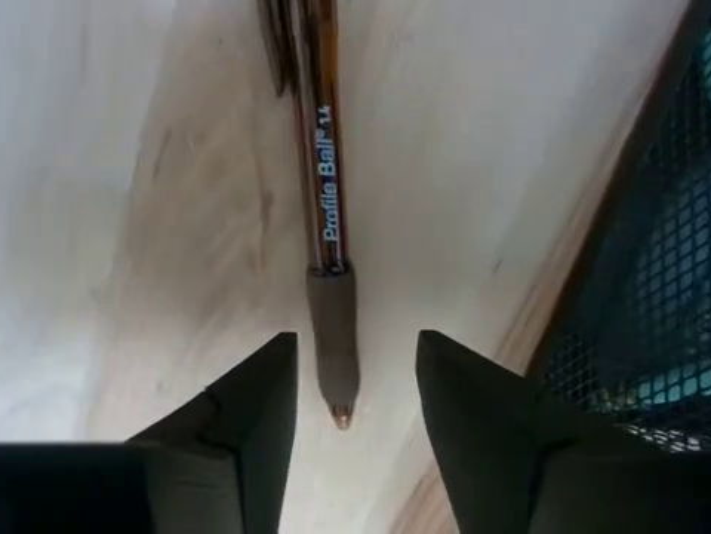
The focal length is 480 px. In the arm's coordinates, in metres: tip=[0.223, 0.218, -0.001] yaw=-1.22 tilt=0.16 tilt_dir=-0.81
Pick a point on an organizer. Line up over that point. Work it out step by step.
Organizer: at (685, 254)
Where the gripper would land: (359, 351)
Gap right in the picture ≈ 0.084 m
Gap up in the picture ≈ 0.019 m
Picture right, in the arm's axes = (cos(yaw), sin(yaw)) = (cos(-1.22), sin(-1.22)) = (0.344, -0.939)
Picture up, in the arm's axes = (-sin(yaw), cos(yaw)) = (0.939, 0.344)
Move = gap right × picture right + gap up × picture up = 0.084 × (0.344, -0.939) + 0.019 × (0.939, 0.344) = (0.047, -0.072) m
New position = tip + move = (0.223, 0.218) + (0.047, -0.072) = (0.270, 0.146) m
Distance to move = √(0.047² + (-0.072)²) = 0.086 m
Lined up before moving (within 0.02 m)? 0.086 ≥ 0.02, so no
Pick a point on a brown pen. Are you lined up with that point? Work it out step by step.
Brown pen: at (329, 223)
Where the gripper would land: (359, 351)
Gap right in the picture ≈ -0.007 m
Gap up in the picture ≈ 0.031 m
Picture right, in the arm's axes = (cos(yaw), sin(yaw)) = (cos(-1.22), sin(-1.22)) = (0.344, -0.939)
Picture up, in the arm's axes = (-sin(yaw), cos(yaw)) = (0.939, 0.344)
Move = gap right × picture right + gap up × picture up = -0.007 × (0.344, -0.939) + 0.031 × (0.939, 0.344) = (0.027, 0.017) m
New position = tip + move = (0.223, 0.218) + (0.027, 0.017) = (0.250, 0.235) m
Distance to move = √(0.027² + 0.017²) = 0.032 m
Lined up (within 0.02 m)? 0.032 ≥ 0.02, so no
